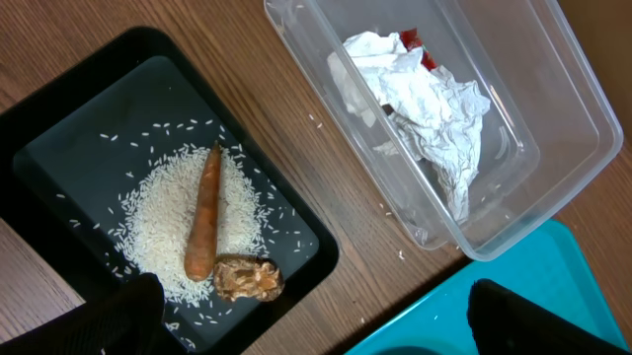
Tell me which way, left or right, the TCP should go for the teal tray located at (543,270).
right

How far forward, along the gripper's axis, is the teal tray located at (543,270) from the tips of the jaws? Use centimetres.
22.9 cm

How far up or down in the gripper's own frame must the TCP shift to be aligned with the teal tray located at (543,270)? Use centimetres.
down 20.1 cm

